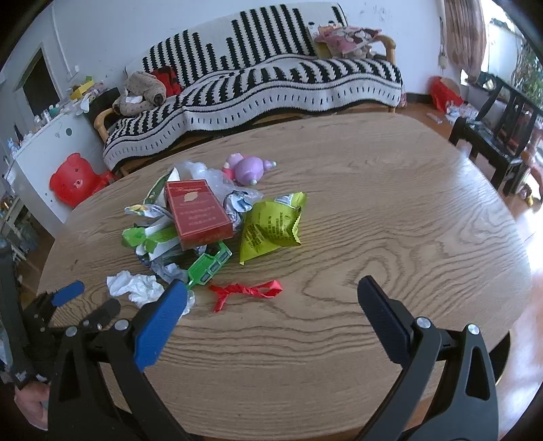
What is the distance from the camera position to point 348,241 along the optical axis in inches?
9.02

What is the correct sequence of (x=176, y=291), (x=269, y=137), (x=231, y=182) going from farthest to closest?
(x=269, y=137) → (x=231, y=182) → (x=176, y=291)

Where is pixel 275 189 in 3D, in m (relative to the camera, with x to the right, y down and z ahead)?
(0.005, -0.049, 0.308)

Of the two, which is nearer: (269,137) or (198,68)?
(269,137)

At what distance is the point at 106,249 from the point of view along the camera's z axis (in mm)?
311

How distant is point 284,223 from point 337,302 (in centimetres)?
9.6

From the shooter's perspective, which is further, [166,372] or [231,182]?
[231,182]

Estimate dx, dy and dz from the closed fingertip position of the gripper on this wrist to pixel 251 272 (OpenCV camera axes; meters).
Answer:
(-0.024, 0.020, 0.101)

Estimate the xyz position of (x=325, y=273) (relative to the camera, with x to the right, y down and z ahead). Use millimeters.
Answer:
(57, 55, 211)

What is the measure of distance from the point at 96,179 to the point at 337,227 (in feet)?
4.738

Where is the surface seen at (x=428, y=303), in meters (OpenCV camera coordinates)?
(0.162, 0.085, 0.159)

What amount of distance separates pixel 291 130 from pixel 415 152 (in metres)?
0.261

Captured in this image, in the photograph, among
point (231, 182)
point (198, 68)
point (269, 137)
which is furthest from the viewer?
point (198, 68)

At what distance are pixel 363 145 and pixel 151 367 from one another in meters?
0.473

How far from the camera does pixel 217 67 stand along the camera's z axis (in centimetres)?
102.6

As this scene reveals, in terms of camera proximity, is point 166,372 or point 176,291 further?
point 166,372

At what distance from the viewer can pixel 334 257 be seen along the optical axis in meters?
0.221

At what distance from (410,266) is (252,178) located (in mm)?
238

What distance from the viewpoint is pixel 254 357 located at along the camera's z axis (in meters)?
0.169

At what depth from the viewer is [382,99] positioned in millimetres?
772

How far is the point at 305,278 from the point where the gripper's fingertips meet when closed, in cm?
9.3

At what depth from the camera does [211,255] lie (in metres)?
0.220

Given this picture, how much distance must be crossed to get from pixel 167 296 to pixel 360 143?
382 mm

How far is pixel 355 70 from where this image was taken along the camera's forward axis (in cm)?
69.9

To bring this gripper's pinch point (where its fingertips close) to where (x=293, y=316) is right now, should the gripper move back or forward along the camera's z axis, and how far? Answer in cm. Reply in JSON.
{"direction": "forward", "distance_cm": 6.0}

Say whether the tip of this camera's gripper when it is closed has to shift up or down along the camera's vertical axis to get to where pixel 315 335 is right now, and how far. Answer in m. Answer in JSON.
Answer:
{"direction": "down", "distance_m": 0.071}

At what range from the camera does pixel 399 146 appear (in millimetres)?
322
